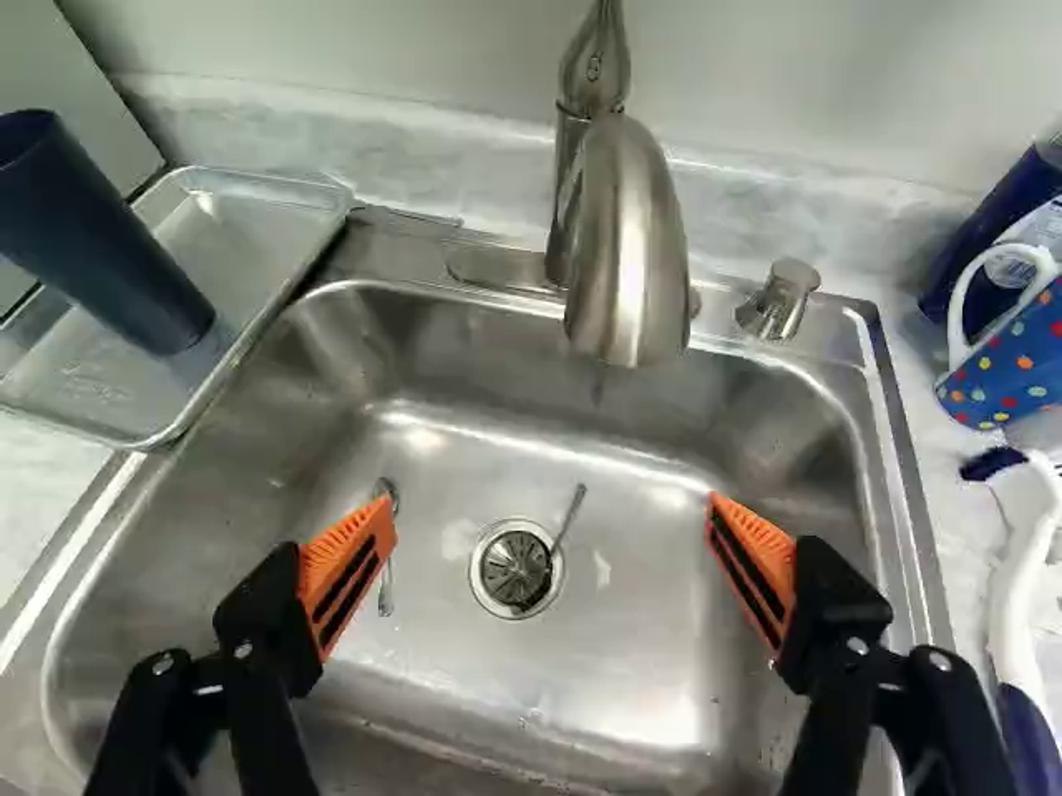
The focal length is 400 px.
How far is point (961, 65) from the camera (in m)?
0.28
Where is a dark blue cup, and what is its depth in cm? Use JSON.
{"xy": [105, 232], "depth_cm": 26.7}
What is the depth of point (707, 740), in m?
0.39
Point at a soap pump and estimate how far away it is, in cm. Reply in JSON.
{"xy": [780, 299], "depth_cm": 35.0}
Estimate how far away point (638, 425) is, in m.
0.48
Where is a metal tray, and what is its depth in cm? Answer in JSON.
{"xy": [251, 218], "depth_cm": 44.7}
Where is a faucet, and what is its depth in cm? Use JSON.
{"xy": [629, 249], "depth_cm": 14.9}
